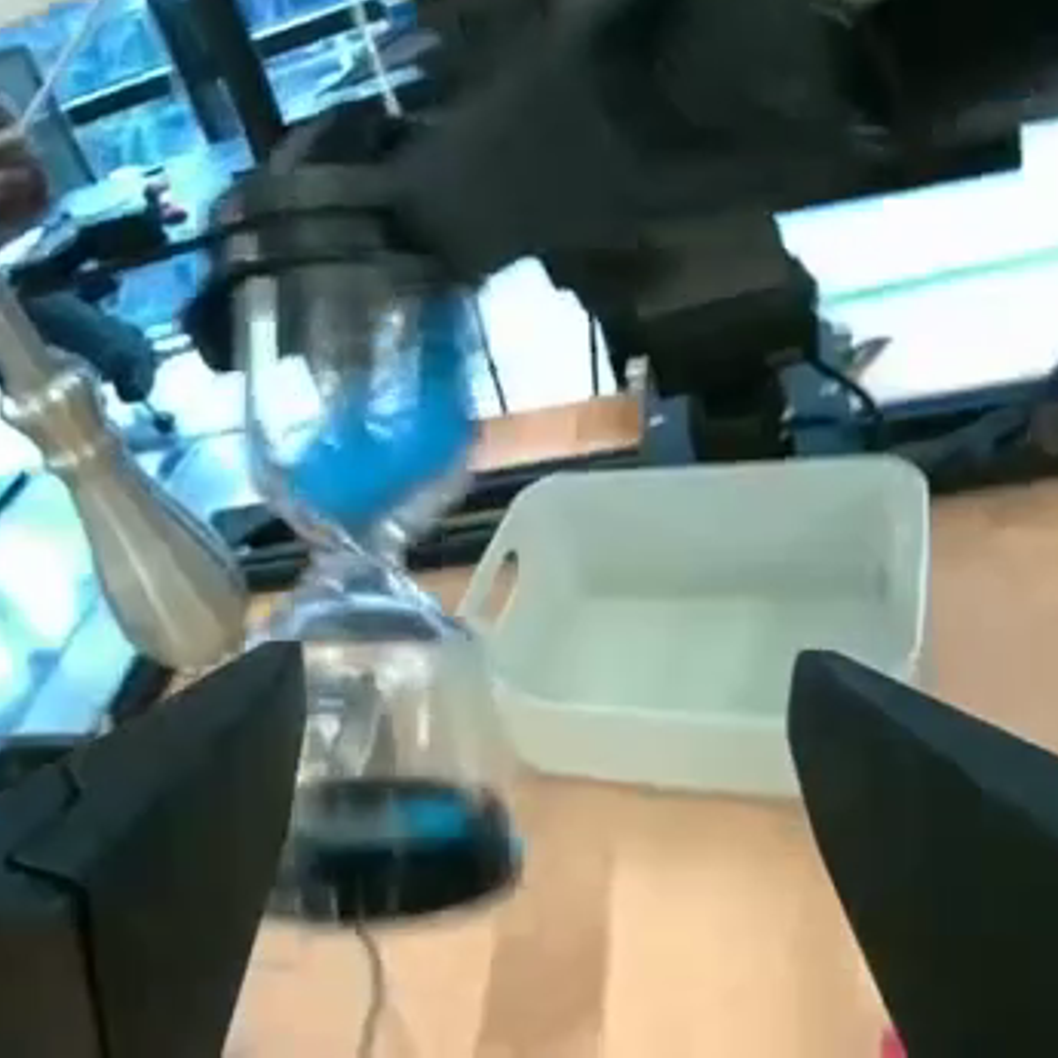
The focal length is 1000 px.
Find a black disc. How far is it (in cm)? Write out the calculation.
Position in the image: (403, 847)
Edge pixels: (395, 780), (395, 918)
Span in the image = 918 − 780 = 138 px
Actual span ≈ 1.9 cm
Depth = focal length × actual span / span in the image = 1000 × 1.9 / 138 = 13.8 cm
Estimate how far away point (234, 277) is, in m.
0.149
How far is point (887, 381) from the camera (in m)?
0.630
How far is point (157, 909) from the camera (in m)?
0.069
